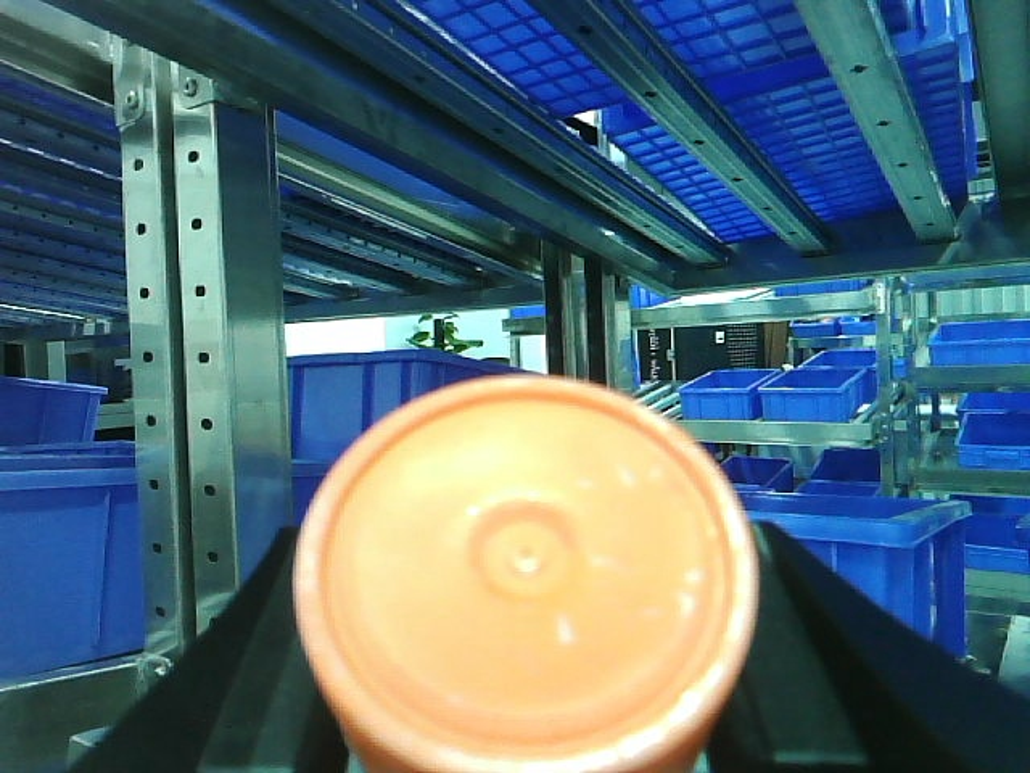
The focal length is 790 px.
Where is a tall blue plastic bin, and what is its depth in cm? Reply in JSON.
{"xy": [341, 393], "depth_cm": 102.6}
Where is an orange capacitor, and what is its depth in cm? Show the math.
Pixel: (527, 575)
Edge pixels: (295, 574), (755, 574)
Size in pixels = 755 - 295 = 460 px
Real size ≈ 4.8 cm
Depth = focal length × real size / size in pixels = 790 × 4.8 / 460 = 8.2 cm
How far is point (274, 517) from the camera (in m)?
0.593
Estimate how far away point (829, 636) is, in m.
0.085
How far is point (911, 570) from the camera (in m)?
0.622
